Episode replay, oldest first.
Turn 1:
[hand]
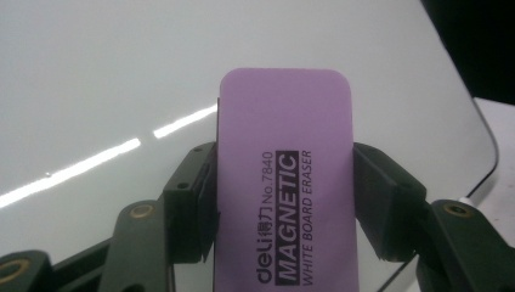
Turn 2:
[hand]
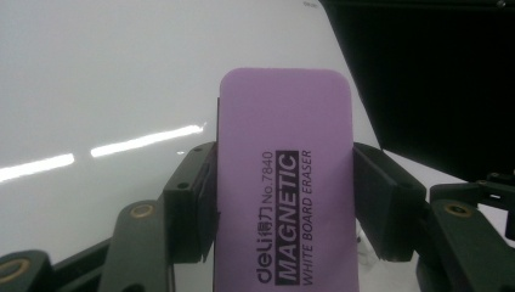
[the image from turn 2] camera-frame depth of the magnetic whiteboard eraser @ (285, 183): 9.5cm.
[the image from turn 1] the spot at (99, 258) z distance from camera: 6.6cm.
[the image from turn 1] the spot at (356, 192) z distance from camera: 9.2cm.
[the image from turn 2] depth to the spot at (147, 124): 17.0cm.
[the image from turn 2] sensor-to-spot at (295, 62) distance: 28.5cm.
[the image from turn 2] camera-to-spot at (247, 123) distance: 9.7cm.
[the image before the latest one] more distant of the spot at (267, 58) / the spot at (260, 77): The spot at (267, 58).
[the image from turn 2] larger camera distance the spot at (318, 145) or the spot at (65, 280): The spot at (318, 145).
